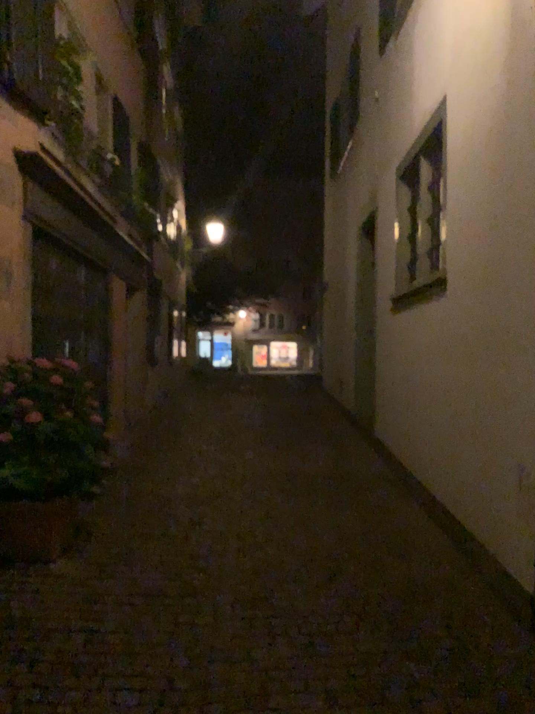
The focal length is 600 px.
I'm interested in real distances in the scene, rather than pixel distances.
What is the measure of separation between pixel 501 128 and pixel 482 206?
1.55 feet

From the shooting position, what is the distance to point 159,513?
15.6 ft

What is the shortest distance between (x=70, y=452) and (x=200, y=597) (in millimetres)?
1292

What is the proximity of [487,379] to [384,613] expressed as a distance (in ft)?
4.67

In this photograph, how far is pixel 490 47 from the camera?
3.43 metres

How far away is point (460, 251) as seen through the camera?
13.2 feet

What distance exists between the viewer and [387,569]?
366 centimetres

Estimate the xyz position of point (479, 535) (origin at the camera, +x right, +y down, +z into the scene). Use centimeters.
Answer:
(128, 112, 363)

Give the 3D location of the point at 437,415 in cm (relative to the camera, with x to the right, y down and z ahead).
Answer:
(129, 50, 452)

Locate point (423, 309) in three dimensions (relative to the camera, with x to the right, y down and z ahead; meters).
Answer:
(1.30, -0.33, 4.98)

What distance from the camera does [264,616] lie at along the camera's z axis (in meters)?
3.14

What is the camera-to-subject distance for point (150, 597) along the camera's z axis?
3346 mm

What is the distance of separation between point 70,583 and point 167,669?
1.05 meters

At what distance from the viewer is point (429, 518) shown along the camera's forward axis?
14.6ft

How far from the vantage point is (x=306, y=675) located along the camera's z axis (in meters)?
2.63

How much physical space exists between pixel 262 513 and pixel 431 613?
6.26 feet

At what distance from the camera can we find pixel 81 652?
2793mm
